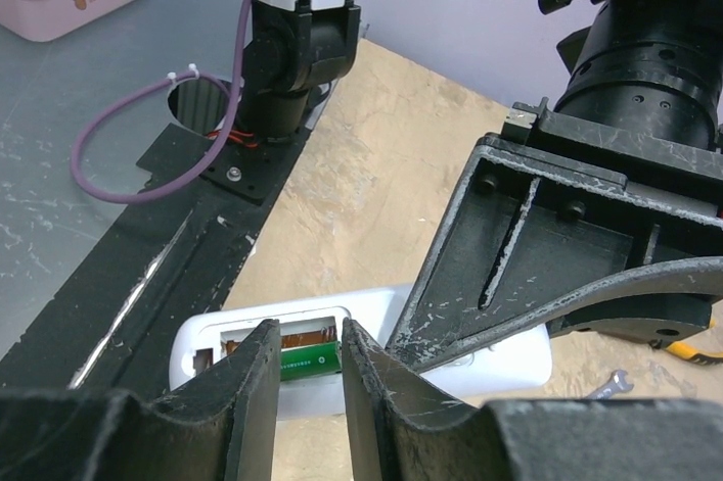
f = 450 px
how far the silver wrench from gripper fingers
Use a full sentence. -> The separation between the fingertips and the silver wrench measures 40.4 centimetres.
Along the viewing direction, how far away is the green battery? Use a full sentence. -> The z-distance from the camera to the green battery is 15.8 centimetres.
